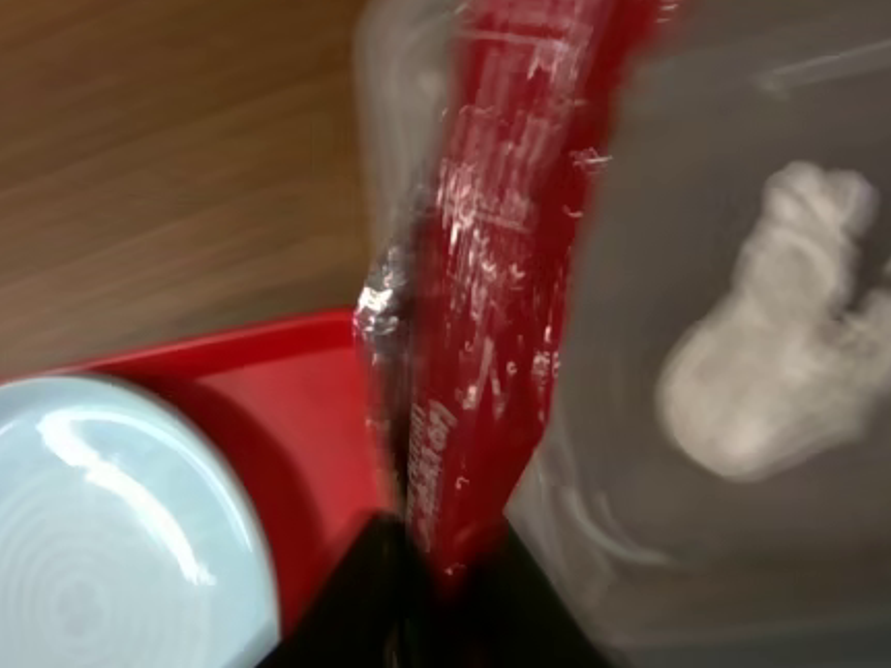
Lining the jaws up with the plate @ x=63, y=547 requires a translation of 150 mm left and 132 mm down.
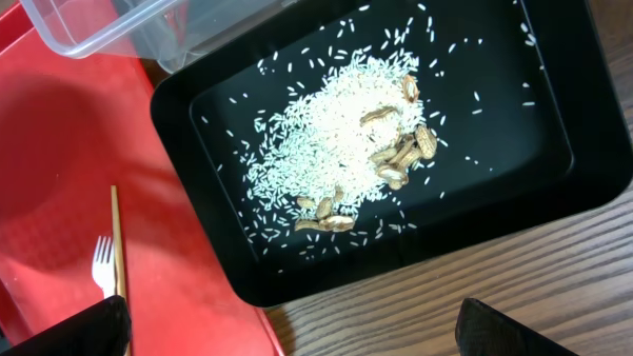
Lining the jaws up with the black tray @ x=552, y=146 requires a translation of 178 mm right and 1 mm up.
